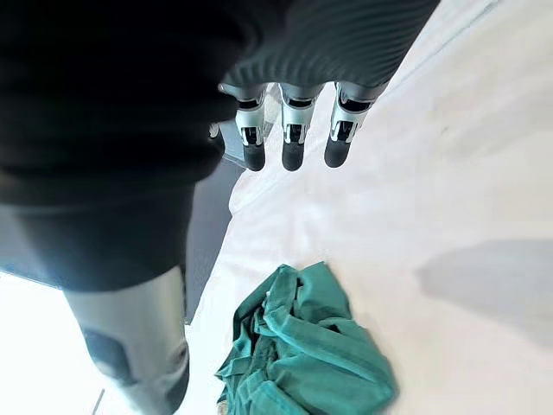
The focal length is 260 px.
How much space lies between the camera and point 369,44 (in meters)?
0.077

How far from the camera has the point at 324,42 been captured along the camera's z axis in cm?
7.3

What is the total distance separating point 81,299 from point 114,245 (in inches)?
0.54

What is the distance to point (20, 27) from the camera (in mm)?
34

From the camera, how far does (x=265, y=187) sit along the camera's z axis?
75.7cm

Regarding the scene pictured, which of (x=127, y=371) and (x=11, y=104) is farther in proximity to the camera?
(x=127, y=371)

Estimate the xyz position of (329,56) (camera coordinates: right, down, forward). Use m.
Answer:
(0.018, -0.050, 0.080)

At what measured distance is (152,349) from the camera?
0.060 metres

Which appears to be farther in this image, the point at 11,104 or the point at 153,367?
the point at 153,367

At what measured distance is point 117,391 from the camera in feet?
0.203

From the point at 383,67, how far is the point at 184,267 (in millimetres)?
92

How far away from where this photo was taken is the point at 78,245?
0.046 m

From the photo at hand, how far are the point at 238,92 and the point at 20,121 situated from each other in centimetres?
8.9

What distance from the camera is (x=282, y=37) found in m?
0.067

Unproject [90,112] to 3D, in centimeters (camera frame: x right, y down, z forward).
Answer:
(-2.8, -1.6, 4.0)

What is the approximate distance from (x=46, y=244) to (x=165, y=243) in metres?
0.020

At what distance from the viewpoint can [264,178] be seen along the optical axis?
2.654 feet

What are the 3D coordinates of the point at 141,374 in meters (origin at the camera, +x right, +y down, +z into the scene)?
(-0.031, 0.037, 0.061)
